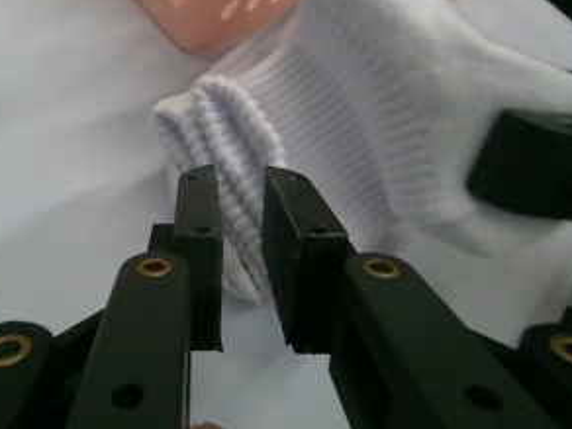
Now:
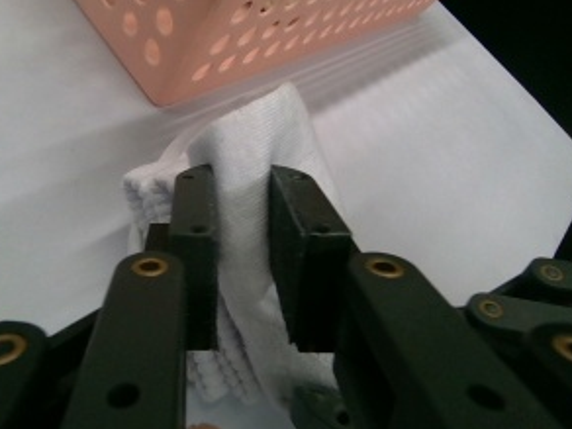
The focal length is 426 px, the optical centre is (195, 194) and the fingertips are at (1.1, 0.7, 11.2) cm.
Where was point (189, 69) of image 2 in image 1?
[217, 4]
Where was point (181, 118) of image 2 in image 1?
[211, 63]
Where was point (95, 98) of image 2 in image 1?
[122, 47]
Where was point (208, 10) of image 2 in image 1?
out of view
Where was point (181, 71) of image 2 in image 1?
[208, 12]
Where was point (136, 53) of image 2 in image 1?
out of view
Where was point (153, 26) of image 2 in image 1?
out of view
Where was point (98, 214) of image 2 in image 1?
[135, 155]
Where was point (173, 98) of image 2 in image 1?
[201, 42]
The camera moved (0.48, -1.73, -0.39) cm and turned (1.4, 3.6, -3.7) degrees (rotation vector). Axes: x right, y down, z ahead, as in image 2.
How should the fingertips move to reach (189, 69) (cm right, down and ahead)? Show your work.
Match in image 1: (217, 4)
Lens distortion: small
Corrected for the turn = (217, 4) rotated by (-1.4, -3.6, 3.7) degrees = (202, 18)
Disparity in y = 18 - 69 = -51 px
Pixels from centre = 18 - 194 = -176 px
Depth = (focal length * move down - pixels from centre * move ahead) / disparity = (426 * (-1.73) - (-176) * (-0.39)) / (-51) = (-736.98 - 68.64) / (-51) = -805.62 / (-51) = 15.8 cm
Right of the camera = (x - centre x) * depth / focal length = (189 - 195) * 15.8 / 426 = -0.2 cm
Down from the camera = (y - centre y) * depth / focal length = (69 - 194) * 15.8 / 426 = -4.6 cm
Offset = (right, down, depth) - fingertips = (-0.2, -4.6, 15.8) - (1.1, 0.7, 11.2) = (-1.3, -5.3, 4.6) cm
Between the fingers? no
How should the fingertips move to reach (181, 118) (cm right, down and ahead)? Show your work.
Match in image 1: (211, 63)
Lens distortion: small
Corrected for the turn = (211, 63) rotated by (-1.4, -3.6, 3.7) degrees = (192, 75)
Disparity in y = 75 - 118 = -43 px
Pixels from centre = 75 - 194 = -119 px
Depth = (focal length * move down - pixels from centre * move ahead) / disparity = (426 * (-1.73) - (-119) * (-0.39)) / (-43) = (-736.98 - 46.41) / (-43) = -783.39 / (-43) = 18.2 cm
Right of the camera = (x - centre x) * depth / focal length = (181 - 195) * 18.2 / 426 = -0.6 cm
Down from the camera = (y - centre y) * depth / focal length = (118 - 194) * 18.2 / 426 = -3.2 cm
Offset = (right, down, depth) - fingertips = (-0.6, -3.2, 18.2) - (1.1, 0.7, 11.2) = (-1.7, -3.9, 7.0) cm
Between the fingers? no
